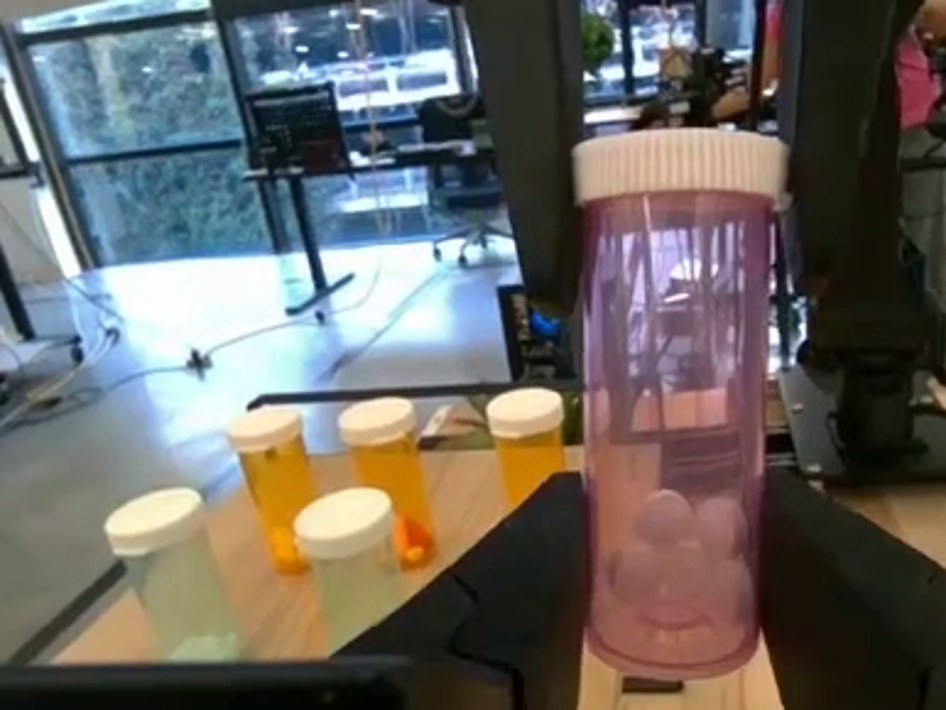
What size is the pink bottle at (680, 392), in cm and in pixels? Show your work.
Physical span ≈ 6.2 cm
Edges: (680, 130), (680, 679)
Span in the image = 679 - 130 = 549 px
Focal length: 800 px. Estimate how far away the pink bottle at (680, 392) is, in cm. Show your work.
Distance from the camera = focal length * physical span / span in the image = 800 * 6.2 / 549 = 9.0 cm
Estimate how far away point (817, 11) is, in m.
0.093
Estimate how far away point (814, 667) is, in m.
0.080
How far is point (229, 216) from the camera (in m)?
4.683
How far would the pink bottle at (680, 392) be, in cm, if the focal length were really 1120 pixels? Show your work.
Distance from the camera = focal length * physical span / span in the image = 1120 * 6.2 / 549 = 12.6 cm
